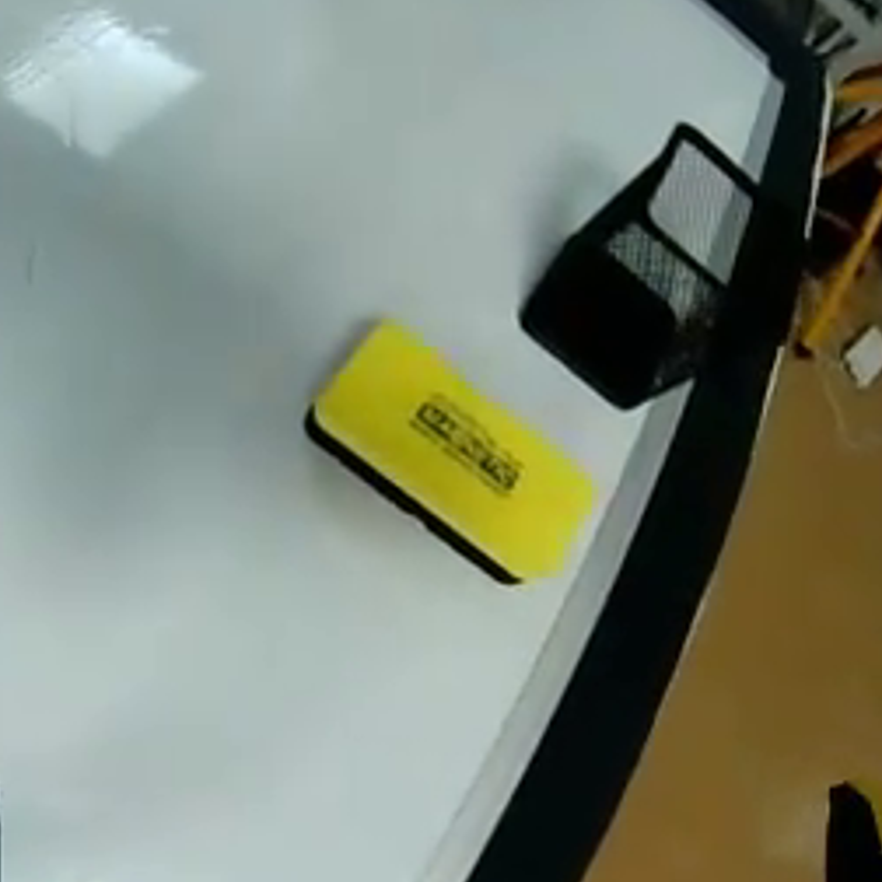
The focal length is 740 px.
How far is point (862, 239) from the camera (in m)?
1.384
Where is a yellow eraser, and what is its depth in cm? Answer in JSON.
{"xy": [400, 414], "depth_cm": 26.9}
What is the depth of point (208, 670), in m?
0.244
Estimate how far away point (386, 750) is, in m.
0.259
